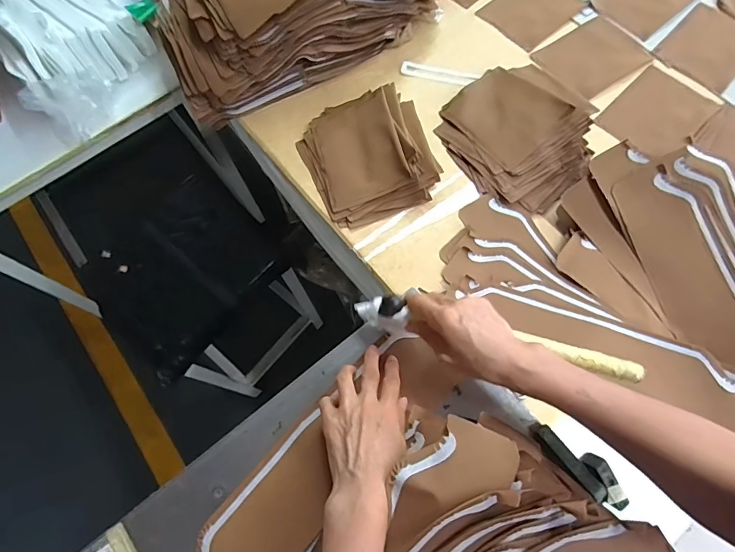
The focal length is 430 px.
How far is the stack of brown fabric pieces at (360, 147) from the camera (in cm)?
71.3
